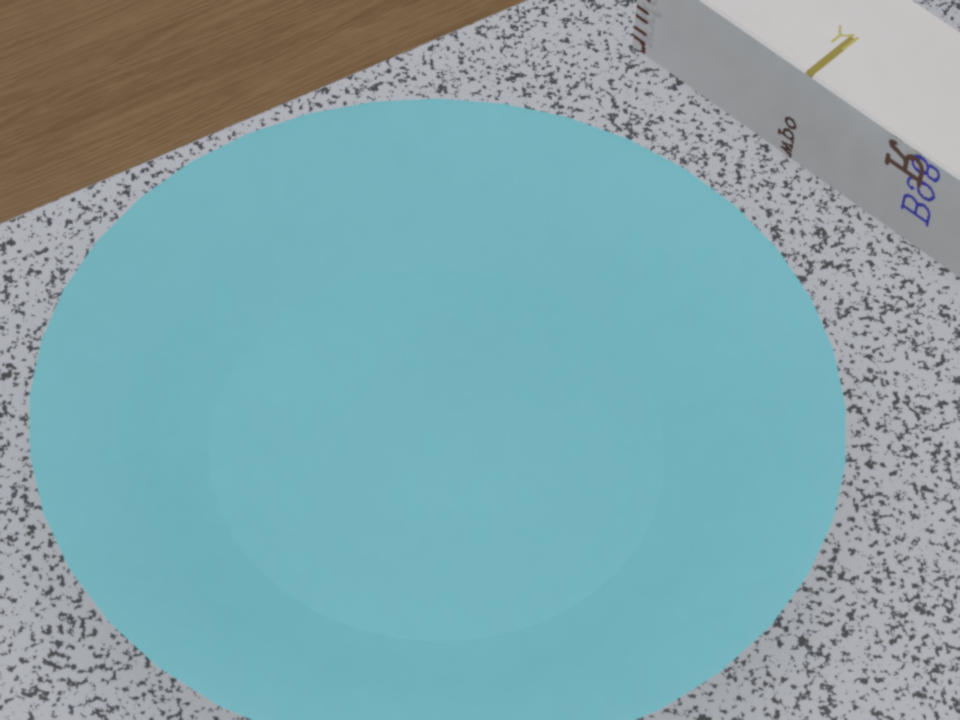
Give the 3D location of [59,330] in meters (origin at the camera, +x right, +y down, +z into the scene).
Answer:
(-0.106, -0.007, 0.744)

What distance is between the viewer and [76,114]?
1.767 metres

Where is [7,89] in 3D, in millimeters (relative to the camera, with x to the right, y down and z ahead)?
(-283, -162, 1777)

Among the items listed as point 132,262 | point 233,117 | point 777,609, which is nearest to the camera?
point 777,609

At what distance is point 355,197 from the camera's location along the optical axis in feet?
2.582

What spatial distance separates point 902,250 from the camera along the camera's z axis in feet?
2.622

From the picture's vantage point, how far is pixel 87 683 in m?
0.709

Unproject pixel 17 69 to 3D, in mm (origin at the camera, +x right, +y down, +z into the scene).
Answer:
(-279, -175, 1788)

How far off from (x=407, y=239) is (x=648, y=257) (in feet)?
0.211

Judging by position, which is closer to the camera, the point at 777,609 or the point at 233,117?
the point at 777,609

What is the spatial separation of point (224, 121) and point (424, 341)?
101.7 cm

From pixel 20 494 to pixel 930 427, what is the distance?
23.3 centimetres

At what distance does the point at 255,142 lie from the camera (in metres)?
0.784

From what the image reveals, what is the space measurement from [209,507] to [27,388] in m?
0.063

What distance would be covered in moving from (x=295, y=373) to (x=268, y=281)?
2.9 centimetres

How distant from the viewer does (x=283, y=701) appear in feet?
2.246

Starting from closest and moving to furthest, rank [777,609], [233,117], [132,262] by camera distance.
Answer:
[777,609] → [132,262] → [233,117]

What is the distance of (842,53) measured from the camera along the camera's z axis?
79.4 centimetres

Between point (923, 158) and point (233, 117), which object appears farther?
point (233, 117)

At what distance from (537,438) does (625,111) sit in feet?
0.390

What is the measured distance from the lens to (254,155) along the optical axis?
78.3 centimetres

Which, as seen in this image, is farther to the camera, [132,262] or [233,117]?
[233,117]

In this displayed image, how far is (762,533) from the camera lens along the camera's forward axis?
2.366 feet
